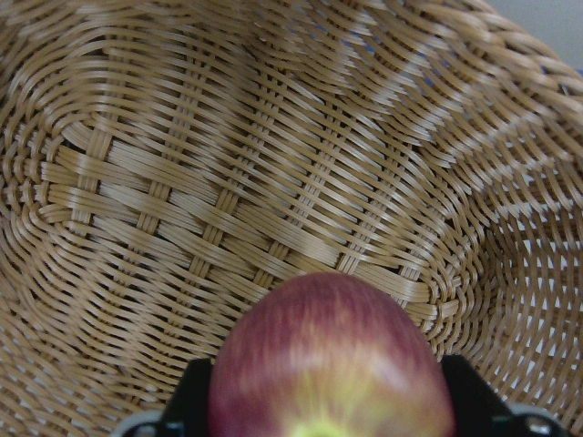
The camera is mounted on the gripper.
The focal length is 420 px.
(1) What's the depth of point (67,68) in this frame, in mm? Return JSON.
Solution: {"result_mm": 183}
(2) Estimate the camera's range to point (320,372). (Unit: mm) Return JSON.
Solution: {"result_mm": 118}
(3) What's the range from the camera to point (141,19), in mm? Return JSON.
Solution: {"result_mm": 182}
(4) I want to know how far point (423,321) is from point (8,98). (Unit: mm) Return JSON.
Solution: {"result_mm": 224}
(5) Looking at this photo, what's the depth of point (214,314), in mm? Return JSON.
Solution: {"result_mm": 209}
